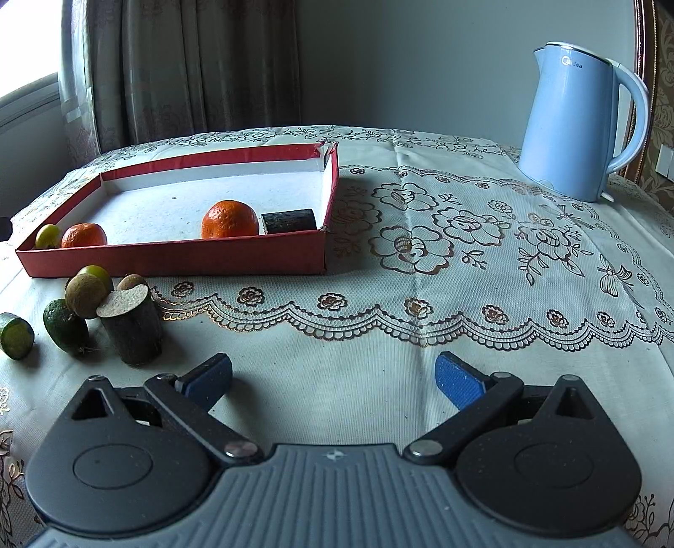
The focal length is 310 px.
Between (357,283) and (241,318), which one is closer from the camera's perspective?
(241,318)

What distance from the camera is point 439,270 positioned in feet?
0.699

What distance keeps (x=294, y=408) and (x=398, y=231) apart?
0.556 feet

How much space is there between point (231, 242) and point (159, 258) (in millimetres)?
57

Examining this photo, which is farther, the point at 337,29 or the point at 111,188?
the point at 337,29

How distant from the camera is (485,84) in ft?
2.542

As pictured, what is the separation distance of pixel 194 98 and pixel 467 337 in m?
0.971

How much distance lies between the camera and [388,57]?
89.9 cm

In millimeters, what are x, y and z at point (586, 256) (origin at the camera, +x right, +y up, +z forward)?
(242, 23, 230)

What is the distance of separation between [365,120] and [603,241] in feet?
3.355

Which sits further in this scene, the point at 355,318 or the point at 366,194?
the point at 366,194

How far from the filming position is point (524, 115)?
0.753m

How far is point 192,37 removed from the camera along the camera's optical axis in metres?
0.648

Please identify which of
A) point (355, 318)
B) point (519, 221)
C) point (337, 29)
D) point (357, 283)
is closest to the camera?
point (355, 318)

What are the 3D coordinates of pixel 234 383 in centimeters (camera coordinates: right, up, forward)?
(-5.0, -5.2, 14.6)

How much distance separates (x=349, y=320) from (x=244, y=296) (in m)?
0.069

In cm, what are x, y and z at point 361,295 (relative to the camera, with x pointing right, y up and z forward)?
(1.7, -0.9, 19.4)

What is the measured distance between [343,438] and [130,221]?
0.967 ft

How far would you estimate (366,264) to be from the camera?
0.720 ft

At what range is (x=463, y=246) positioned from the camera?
23.9cm

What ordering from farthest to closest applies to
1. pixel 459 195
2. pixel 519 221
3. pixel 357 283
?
pixel 459 195, pixel 519 221, pixel 357 283

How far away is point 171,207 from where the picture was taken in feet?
0.964

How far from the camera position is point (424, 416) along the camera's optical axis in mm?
131
